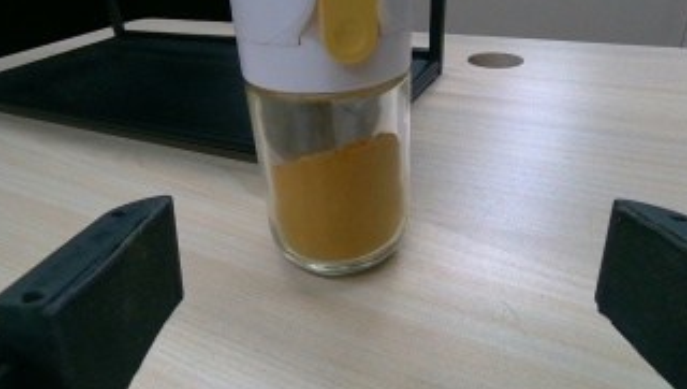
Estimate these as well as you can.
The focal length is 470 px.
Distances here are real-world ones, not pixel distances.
Between the spot at pixel (x=441, y=280) and the spot at pixel (x=335, y=87), what's the distance? -> about 4.0 inches
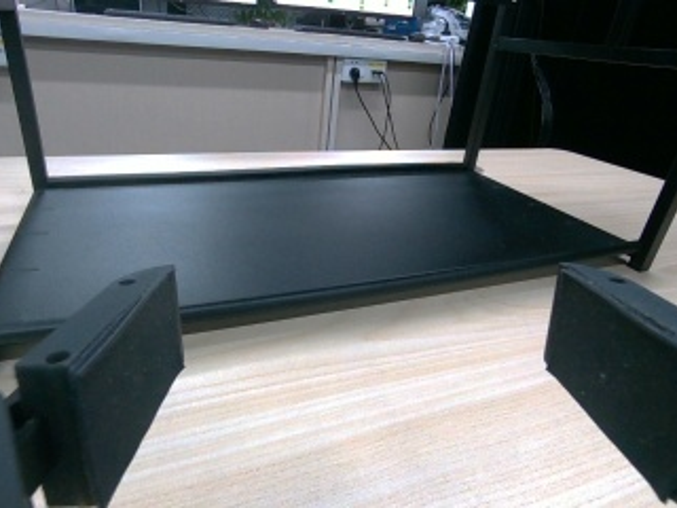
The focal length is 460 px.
Between the spot at pixel (x=390, y=140) and the spot at pixel (x=261, y=206), what's the distance? -> about 55.7 inches
